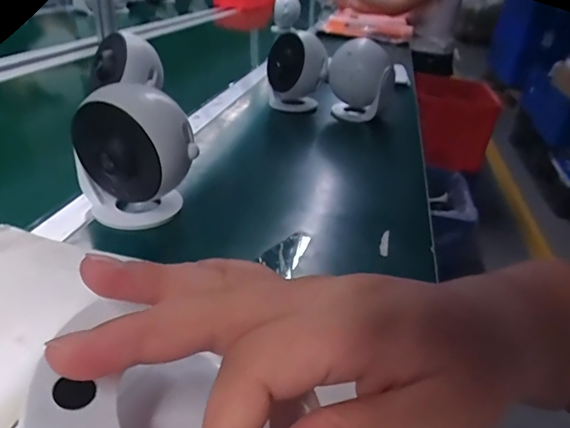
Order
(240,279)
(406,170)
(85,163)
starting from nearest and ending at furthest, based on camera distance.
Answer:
(240,279) < (85,163) < (406,170)

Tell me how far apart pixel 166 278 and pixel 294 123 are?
671 mm

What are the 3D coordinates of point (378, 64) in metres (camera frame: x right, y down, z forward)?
(0.149, -0.239, 0.695)

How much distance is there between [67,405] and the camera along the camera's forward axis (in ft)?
0.375

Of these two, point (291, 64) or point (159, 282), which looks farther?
point (291, 64)

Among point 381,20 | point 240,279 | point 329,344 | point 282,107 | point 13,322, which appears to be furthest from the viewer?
point 381,20

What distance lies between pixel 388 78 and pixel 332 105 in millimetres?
111

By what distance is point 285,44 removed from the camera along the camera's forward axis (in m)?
0.737

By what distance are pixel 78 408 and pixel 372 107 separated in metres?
0.696

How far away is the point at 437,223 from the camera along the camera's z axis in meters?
1.458

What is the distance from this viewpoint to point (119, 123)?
39.1 cm

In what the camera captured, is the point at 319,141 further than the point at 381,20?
No

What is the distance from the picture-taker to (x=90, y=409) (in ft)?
0.382

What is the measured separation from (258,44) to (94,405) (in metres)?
2.158

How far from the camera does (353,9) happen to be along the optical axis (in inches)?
72.30

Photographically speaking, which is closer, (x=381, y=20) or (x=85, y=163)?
(x=85, y=163)

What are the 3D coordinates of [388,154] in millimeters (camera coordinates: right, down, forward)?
(159, -92, 670)

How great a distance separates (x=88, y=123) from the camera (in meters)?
0.405

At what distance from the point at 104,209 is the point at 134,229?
0.044 meters

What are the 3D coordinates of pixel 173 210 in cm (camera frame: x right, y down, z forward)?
(-11.9, -0.4, 46.4)

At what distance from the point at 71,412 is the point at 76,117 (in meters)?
0.357

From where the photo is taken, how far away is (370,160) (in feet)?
2.234

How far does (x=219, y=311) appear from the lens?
123 millimetres
